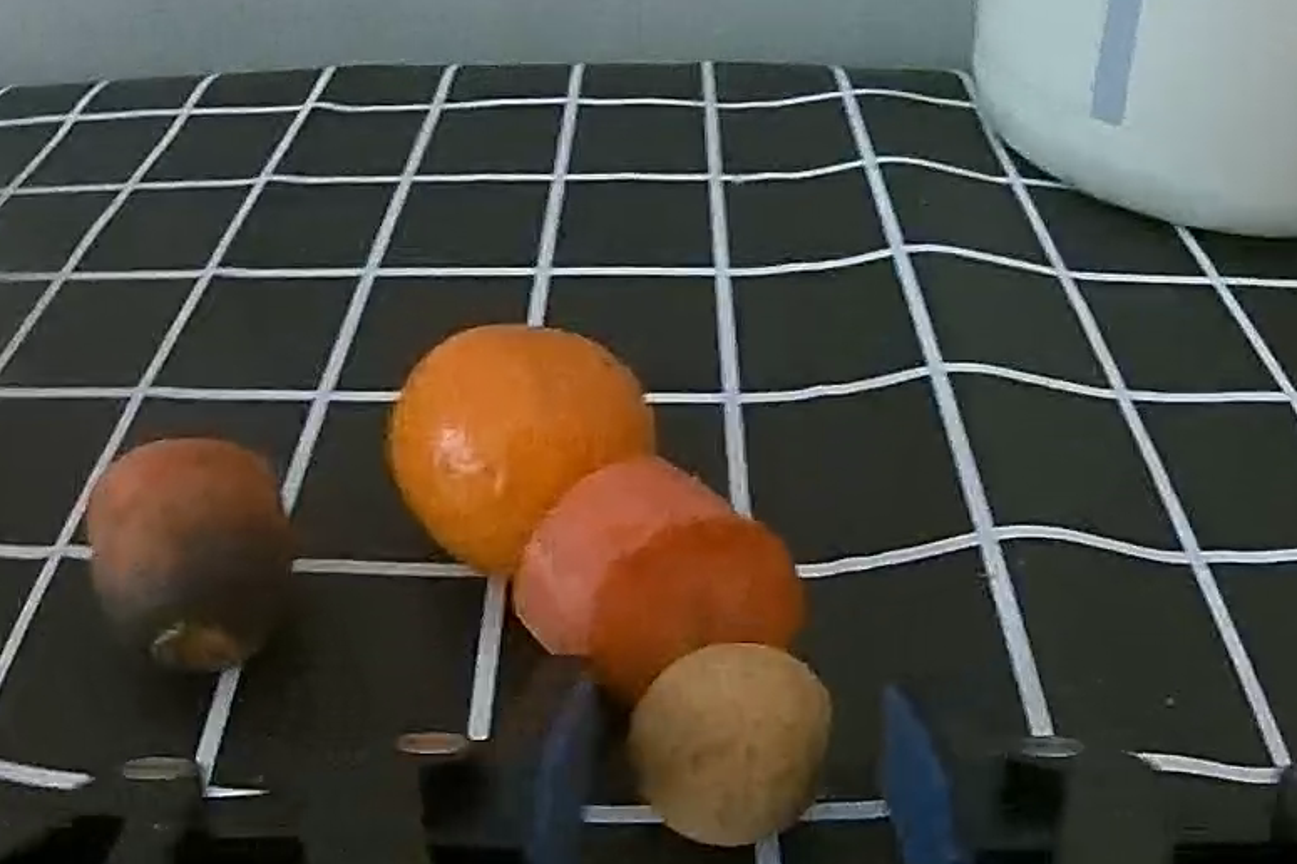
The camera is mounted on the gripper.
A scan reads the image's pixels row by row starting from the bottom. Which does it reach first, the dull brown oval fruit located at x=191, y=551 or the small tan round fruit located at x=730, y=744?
The small tan round fruit
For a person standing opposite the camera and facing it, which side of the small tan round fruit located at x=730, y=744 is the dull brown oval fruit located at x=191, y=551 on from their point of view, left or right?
Right
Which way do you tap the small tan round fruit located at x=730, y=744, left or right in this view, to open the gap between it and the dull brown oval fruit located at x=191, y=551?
Right
